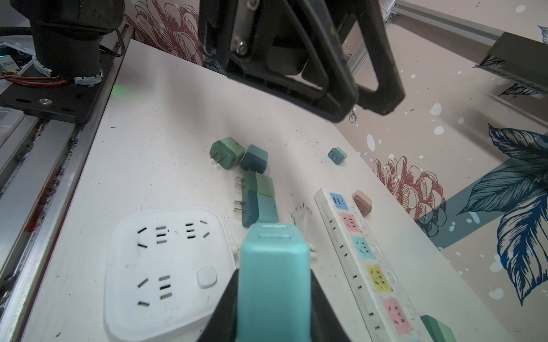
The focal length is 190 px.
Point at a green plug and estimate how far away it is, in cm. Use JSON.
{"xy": [227, 152], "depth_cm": 30.3}
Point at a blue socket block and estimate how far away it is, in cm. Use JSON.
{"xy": [274, 297], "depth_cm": 6.5}
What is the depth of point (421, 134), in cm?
60.0
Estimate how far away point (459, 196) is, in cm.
51.2
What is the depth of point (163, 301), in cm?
14.3
